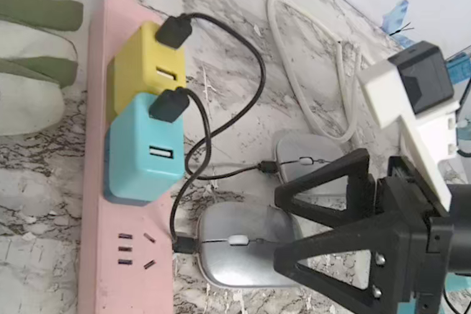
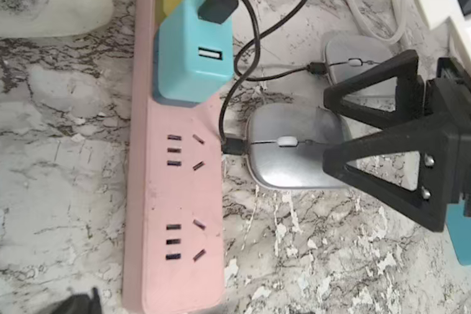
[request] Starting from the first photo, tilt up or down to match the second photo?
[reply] down
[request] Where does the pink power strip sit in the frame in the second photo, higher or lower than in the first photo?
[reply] higher
